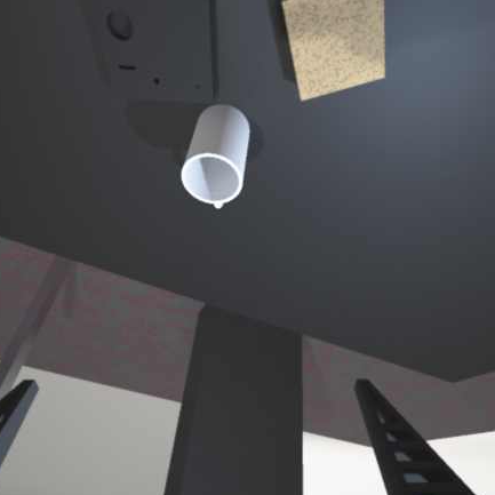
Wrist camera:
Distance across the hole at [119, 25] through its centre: 1 inch
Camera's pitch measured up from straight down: 50 degrees
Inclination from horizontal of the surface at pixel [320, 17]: 0 degrees
